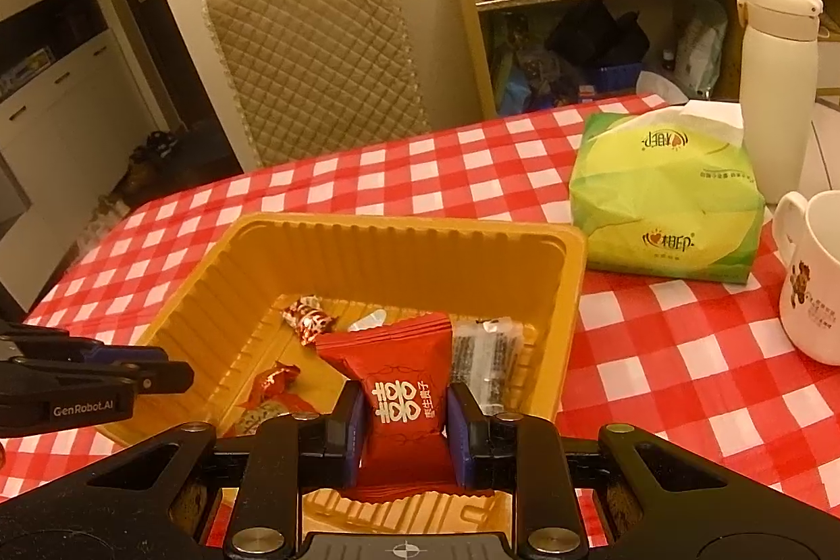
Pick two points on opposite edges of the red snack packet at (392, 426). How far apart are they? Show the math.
Real span ≈ 4.6 cm
Edge pixels: (382, 326), (400, 497)
Span in the image = √((400 − 382)² + (497 − 326)²) = 172 px
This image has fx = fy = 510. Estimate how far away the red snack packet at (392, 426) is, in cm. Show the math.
Distance from the camera = focal length × real span / span in the image = 510 × 4.6 / 172 = 13.6 cm
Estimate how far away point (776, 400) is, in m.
0.234
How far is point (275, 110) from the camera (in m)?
1.099
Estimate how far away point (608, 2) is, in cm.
101.9
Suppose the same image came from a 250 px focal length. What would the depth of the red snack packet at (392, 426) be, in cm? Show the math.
Distance from the camera = focal length × real span / span in the image = 250 × 4.6 / 172 = 6.7 cm
